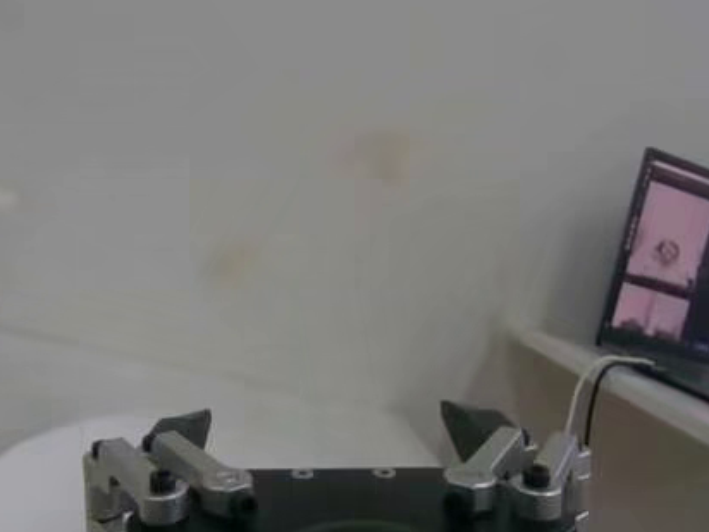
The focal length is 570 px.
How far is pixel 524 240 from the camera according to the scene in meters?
0.842

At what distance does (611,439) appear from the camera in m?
0.923

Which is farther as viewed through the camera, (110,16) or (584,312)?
(584,312)

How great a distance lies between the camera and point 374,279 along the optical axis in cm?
78.2

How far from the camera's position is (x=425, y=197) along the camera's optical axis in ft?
2.588

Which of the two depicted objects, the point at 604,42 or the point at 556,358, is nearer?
the point at 556,358

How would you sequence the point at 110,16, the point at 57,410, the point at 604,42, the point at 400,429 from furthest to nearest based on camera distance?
the point at 604,42 > the point at 400,429 > the point at 110,16 > the point at 57,410

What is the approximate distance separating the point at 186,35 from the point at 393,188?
1.056 ft

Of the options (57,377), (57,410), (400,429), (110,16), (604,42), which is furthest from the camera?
(604,42)

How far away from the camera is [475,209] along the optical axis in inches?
32.01

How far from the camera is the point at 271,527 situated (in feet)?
0.453

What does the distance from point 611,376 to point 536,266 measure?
0.271m

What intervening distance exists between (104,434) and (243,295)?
32.2 cm

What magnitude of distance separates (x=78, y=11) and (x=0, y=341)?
1.281 feet

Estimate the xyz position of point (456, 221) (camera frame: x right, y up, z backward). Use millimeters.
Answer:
(140, 61, -807)

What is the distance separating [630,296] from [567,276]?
0.109m

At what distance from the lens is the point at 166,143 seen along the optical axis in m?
0.681

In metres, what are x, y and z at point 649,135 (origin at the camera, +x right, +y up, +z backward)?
(0.431, 0.191, -0.878)

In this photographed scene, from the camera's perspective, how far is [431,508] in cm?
15.1

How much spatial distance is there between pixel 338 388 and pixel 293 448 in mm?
224

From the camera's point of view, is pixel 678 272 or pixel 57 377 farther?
pixel 678 272

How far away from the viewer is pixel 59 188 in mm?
650

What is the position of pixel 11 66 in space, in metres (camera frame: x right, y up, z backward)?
(-0.397, 0.231, -0.627)
